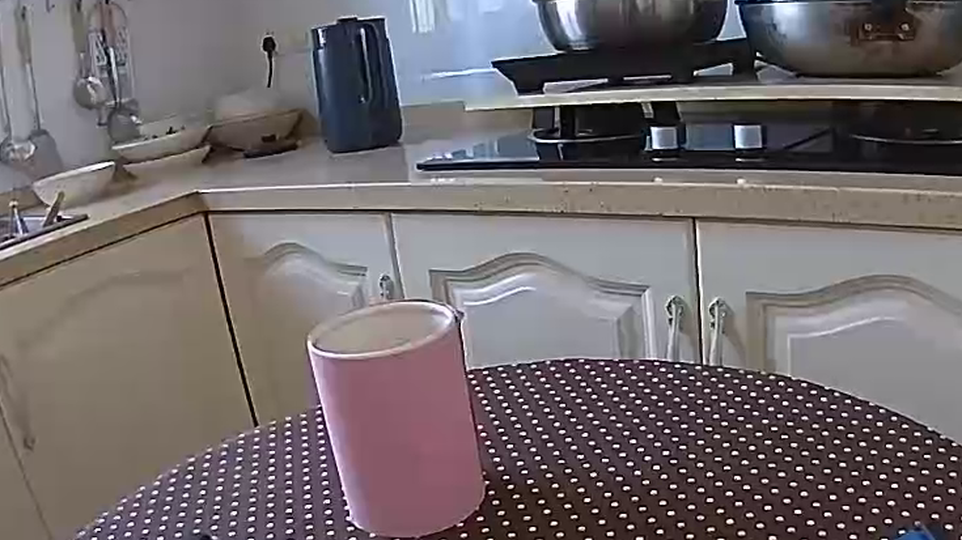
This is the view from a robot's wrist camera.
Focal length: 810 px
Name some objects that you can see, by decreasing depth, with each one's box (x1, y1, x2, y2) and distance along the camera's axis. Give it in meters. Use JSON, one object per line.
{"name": "white bowl", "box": [211, 107, 301, 152], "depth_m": 1.647}
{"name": "white bowl", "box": [113, 118, 209, 165], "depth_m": 1.491}
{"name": "black electric kettle", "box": [312, 18, 402, 153], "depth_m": 1.330}
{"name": "white bowl", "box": [34, 161, 120, 209], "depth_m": 1.285}
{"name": "pink cup", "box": [309, 302, 484, 539], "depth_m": 0.400}

